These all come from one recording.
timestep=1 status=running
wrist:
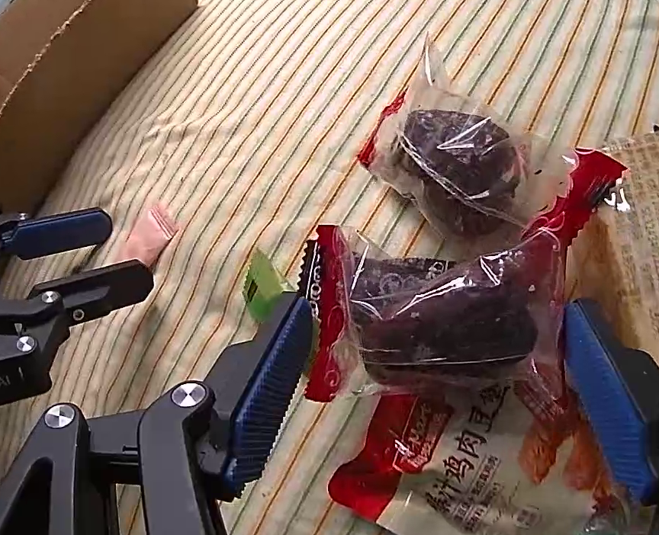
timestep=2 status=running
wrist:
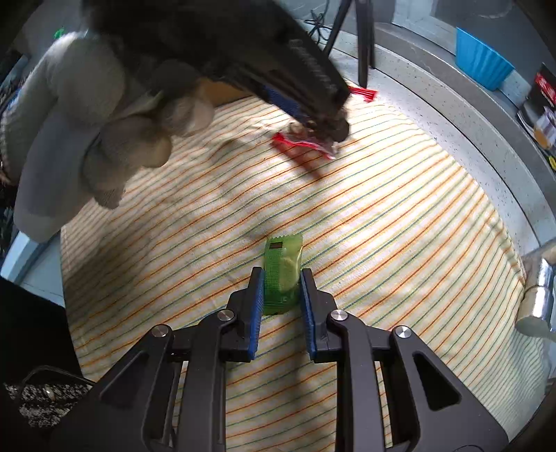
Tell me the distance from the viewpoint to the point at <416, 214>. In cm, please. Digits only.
13
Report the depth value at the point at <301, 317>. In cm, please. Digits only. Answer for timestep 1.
12
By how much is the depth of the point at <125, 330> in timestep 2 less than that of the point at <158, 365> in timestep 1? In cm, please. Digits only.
8
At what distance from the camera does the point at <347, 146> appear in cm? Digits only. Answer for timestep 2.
16
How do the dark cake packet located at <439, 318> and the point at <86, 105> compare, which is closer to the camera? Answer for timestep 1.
dark cake packet located at <439, 318>
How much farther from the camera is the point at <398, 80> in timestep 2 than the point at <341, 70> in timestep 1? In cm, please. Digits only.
6
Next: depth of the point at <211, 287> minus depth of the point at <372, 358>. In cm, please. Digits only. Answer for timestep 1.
7
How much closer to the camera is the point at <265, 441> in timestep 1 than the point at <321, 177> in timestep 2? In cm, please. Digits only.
6
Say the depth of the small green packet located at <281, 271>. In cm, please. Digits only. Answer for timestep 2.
11
